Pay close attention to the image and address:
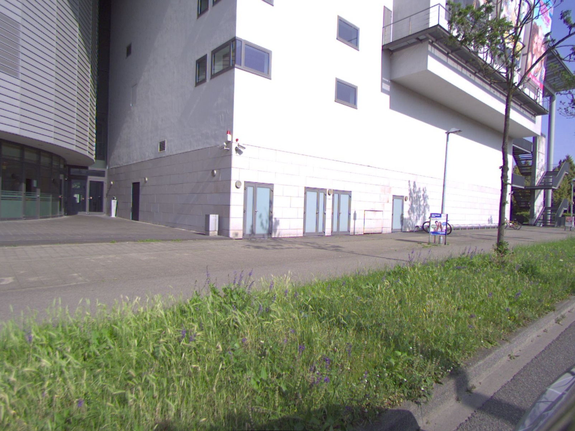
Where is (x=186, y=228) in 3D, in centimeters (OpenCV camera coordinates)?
(-457, 59, 1595)

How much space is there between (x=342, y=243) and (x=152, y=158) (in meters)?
11.5

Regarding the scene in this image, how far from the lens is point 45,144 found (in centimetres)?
1539

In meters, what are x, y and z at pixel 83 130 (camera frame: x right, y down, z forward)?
(-10.63, -4.25, 18.05)

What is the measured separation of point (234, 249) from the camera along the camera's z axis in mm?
10431

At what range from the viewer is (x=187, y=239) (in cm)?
1199

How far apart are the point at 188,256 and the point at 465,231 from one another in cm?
1949

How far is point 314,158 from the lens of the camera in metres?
16.5

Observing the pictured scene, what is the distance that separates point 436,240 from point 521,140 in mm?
30581

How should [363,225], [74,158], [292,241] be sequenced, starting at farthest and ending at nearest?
[74,158] → [363,225] → [292,241]

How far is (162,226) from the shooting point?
54.0 feet

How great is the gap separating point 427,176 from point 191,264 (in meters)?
19.8

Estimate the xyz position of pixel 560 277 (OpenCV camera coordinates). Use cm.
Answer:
(518, 113, 705)

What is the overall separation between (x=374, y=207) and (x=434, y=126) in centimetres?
867

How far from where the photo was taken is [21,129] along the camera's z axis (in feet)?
43.5

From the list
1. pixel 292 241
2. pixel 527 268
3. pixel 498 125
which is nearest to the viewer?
pixel 527 268

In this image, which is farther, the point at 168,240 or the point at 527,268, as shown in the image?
the point at 168,240

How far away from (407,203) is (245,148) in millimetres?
12395

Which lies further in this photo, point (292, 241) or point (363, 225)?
point (363, 225)

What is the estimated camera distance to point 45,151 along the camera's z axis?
17.1 metres

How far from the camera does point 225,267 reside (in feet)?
25.2

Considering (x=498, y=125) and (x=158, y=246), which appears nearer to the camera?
(x=158, y=246)

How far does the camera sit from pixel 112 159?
24.3 metres
